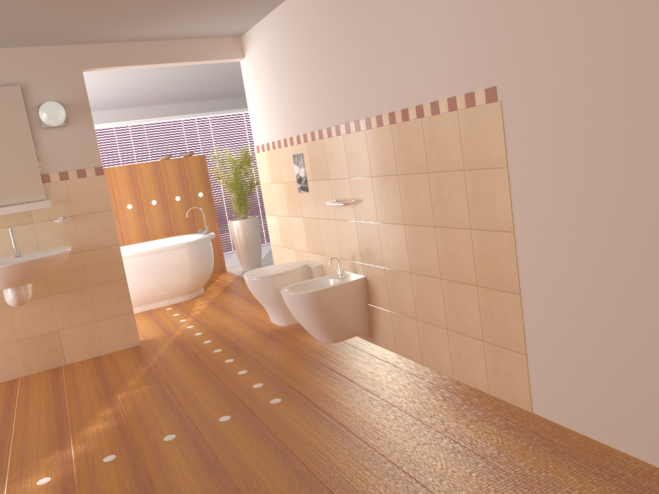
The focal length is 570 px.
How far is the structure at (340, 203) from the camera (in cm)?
359.7
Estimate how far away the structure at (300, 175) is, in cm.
411.7
